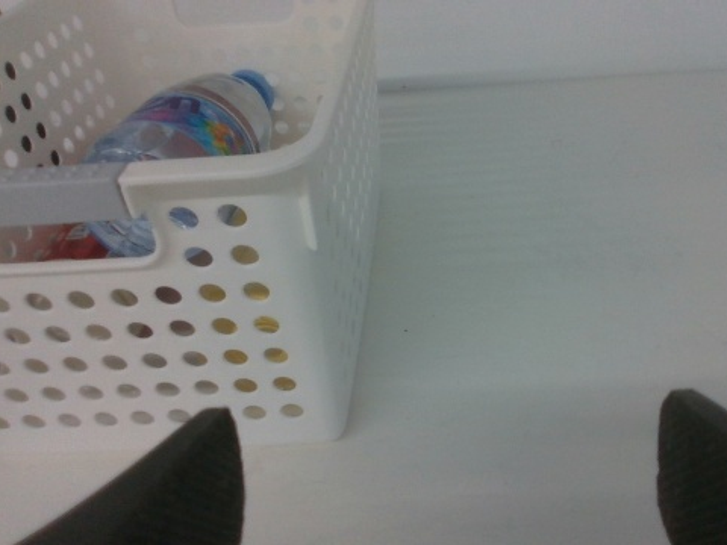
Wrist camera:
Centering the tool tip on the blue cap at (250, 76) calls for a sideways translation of 11.8 centimeters left.
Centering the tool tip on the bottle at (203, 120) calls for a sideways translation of 11.6 centimeters left.
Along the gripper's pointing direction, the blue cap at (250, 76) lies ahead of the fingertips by 34.2 centimeters.
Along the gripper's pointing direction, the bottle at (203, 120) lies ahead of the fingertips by 23.9 centimeters.
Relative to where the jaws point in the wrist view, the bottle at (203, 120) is 2.1 centimeters up.
